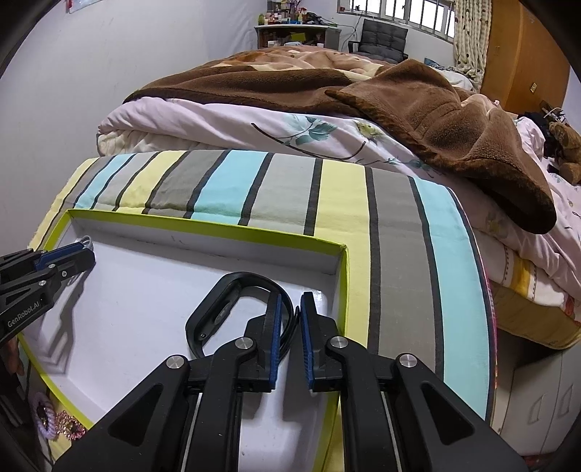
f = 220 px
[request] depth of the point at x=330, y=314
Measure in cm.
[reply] 13.0 centimetres
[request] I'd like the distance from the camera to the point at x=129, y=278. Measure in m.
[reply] 0.141 metres
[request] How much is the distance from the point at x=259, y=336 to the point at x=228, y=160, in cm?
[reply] 19.1 centimetres
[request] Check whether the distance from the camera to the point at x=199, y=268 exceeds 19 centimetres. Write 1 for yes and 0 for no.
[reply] 0
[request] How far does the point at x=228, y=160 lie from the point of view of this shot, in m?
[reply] 0.217 metres
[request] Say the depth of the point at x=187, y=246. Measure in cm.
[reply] 14.9 centimetres
